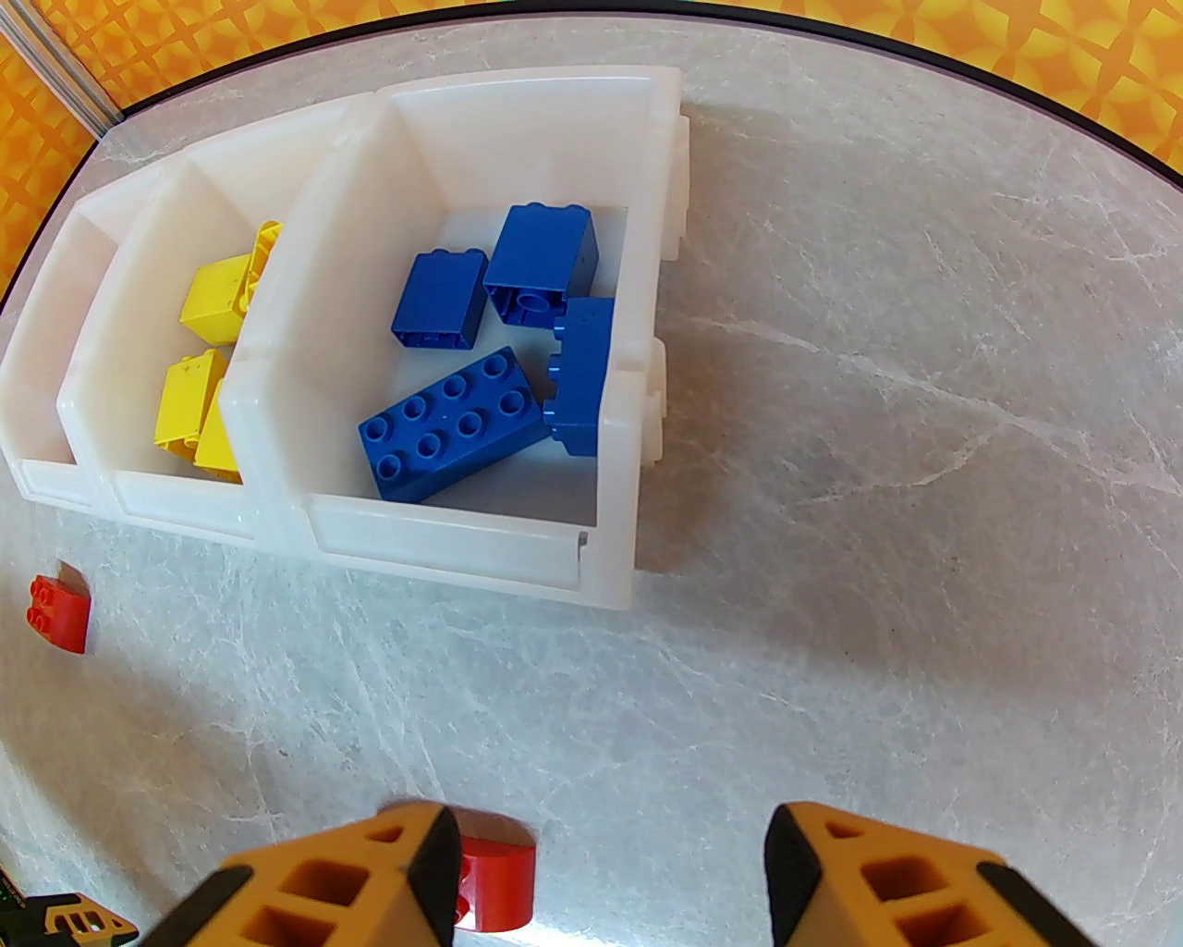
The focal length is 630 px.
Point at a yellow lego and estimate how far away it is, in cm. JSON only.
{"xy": [190, 383], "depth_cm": 22.1}
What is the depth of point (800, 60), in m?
0.270
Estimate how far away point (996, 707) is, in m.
0.185
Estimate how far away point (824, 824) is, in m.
0.079
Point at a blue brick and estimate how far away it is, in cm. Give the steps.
Location: (478, 415)
Edge pixels: (371, 470), (529, 389)
Size in the image = sqrt((529 - 371)^2 + (470 - 389)^2) = 178 px
Actual size ≈ 6.2 cm
Depth = focal length * actual size / size in the image = 630 * 6.2 / 178 = 21.9 cm
